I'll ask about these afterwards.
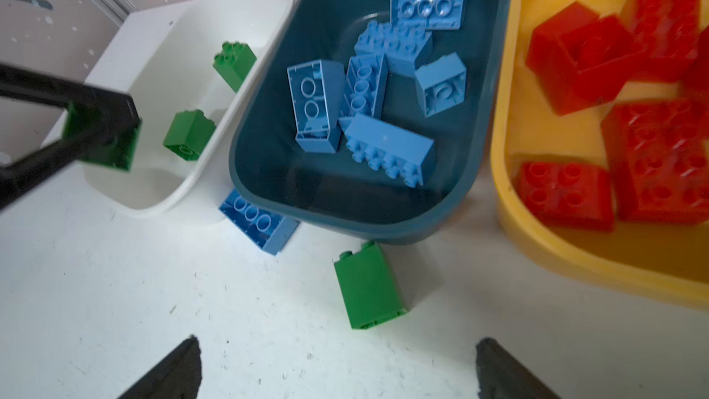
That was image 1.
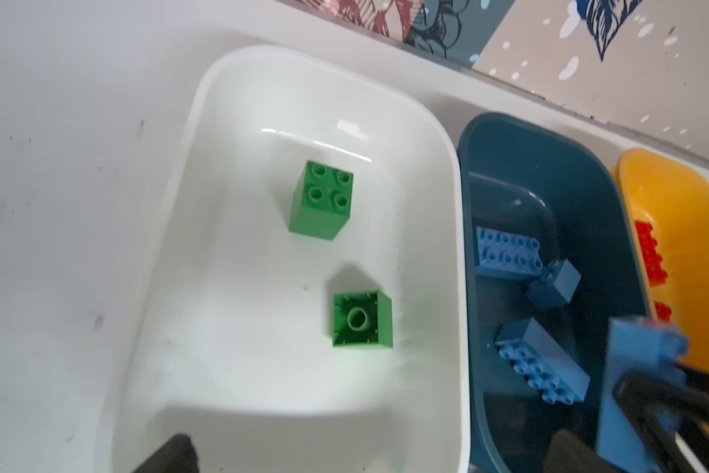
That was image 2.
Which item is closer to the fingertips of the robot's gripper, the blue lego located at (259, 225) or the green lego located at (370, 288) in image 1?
green lego
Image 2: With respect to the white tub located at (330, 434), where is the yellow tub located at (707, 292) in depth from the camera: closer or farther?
farther
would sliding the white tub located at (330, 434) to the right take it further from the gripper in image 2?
nope
